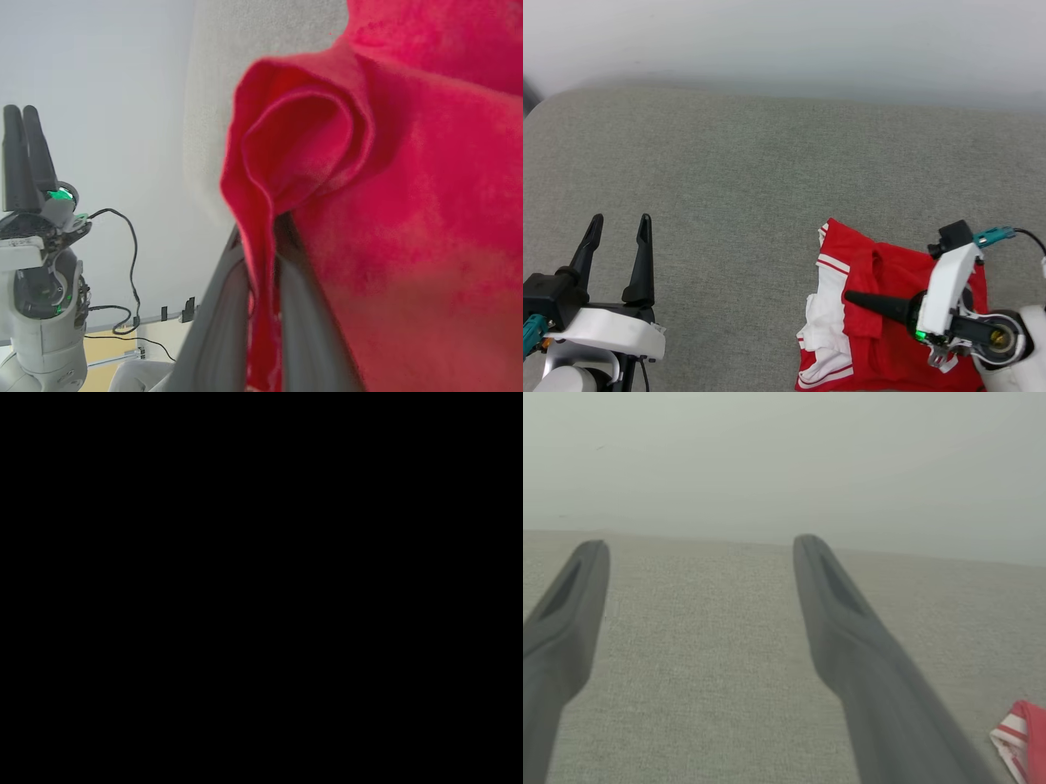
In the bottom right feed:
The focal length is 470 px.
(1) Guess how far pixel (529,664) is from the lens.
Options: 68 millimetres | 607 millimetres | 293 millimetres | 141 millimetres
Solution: 68 millimetres
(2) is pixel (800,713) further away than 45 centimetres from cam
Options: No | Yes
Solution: No
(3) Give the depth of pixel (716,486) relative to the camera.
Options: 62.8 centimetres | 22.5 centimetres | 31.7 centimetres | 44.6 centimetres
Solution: 62.8 centimetres
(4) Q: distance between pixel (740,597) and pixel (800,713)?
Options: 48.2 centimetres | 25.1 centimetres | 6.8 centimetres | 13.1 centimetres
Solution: 13.1 centimetres
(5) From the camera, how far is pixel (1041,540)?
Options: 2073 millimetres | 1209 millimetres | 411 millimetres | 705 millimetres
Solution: 705 millimetres
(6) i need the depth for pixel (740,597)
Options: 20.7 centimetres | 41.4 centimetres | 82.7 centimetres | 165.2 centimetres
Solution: 41.4 centimetres
